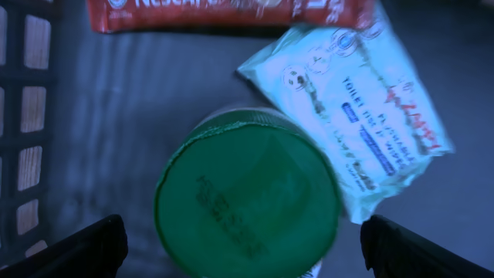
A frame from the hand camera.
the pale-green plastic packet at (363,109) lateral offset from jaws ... 63 millimetres to the right
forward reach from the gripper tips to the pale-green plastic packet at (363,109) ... 58 millimetres
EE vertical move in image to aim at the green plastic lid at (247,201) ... up
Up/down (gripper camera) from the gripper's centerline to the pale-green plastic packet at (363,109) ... up
